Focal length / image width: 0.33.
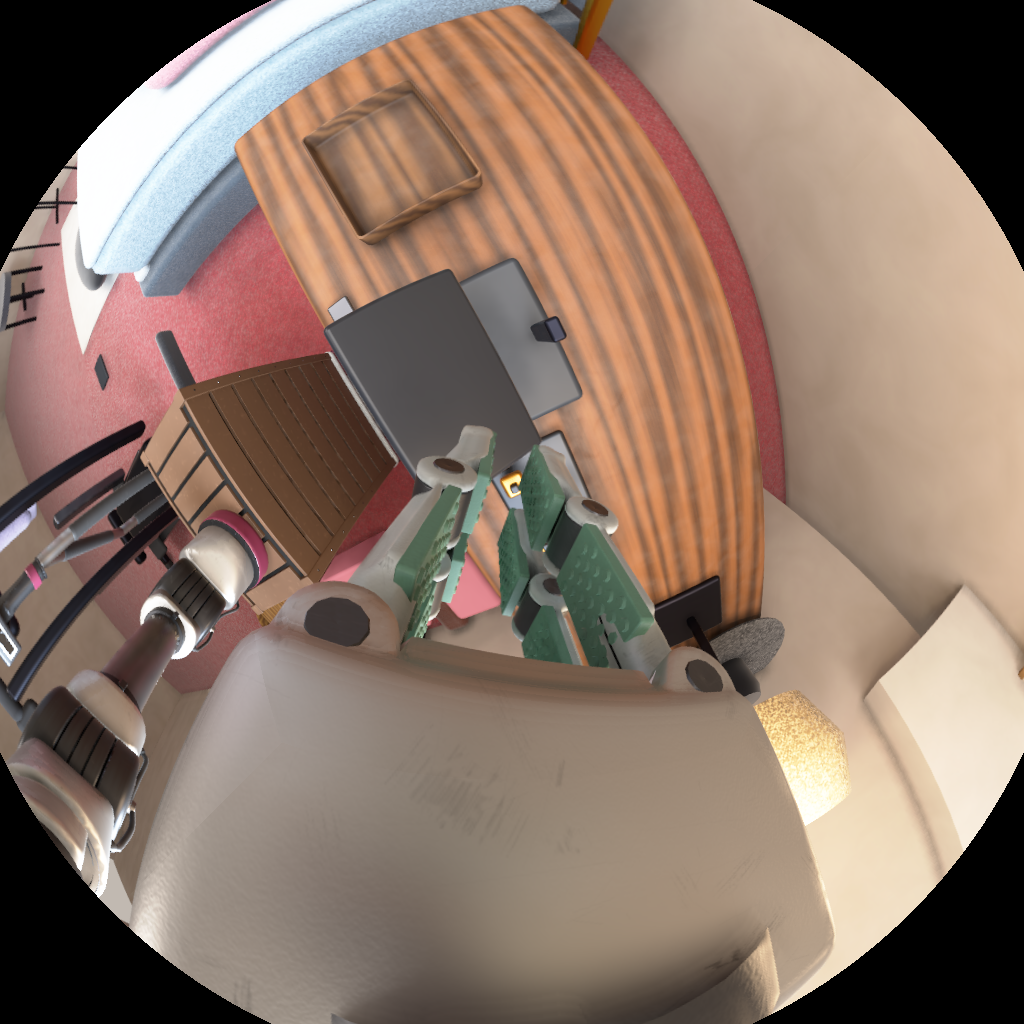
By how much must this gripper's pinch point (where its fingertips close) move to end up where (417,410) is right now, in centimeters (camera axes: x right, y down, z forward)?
(-7.4, -8.6, 14.4)

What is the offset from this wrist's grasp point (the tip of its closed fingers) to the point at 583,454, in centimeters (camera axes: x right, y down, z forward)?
(11.6, -8.8, 38.2)

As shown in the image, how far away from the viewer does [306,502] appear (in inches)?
27.45

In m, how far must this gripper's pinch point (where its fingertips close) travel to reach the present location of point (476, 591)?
1.413

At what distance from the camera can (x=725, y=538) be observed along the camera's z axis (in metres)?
0.604

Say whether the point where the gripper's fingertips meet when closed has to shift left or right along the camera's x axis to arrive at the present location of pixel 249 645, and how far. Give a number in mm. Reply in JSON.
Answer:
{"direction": "left", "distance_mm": 22}

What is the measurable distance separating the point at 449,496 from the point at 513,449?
10.14 inches

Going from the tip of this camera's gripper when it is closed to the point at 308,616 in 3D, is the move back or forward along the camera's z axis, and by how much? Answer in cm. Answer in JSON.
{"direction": "back", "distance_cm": 9.5}

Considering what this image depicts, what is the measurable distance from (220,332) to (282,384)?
3.070 ft

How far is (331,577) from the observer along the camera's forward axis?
4.578 ft

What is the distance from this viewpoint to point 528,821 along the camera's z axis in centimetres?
2.1

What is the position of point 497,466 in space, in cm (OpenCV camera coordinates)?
(-1.4, -4.3, 32.1)

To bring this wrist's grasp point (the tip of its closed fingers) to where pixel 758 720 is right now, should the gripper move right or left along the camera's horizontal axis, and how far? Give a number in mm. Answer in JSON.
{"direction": "right", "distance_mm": 45}

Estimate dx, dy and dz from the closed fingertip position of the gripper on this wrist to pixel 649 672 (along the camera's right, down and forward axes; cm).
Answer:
(3.1, 2.9, -7.6)

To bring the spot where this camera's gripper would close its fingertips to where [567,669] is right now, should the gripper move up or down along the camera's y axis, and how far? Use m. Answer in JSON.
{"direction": "down", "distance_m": 0.023}

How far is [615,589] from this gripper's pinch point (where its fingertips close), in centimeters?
6.9

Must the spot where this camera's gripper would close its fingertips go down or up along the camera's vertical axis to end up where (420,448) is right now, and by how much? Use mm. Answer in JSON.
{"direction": "up", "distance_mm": 54}

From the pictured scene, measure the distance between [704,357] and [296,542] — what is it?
828 mm

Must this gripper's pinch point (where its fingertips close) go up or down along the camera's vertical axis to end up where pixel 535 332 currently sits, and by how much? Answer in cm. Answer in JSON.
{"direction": "up", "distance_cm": 21.3}

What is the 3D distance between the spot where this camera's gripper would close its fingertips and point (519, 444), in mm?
209
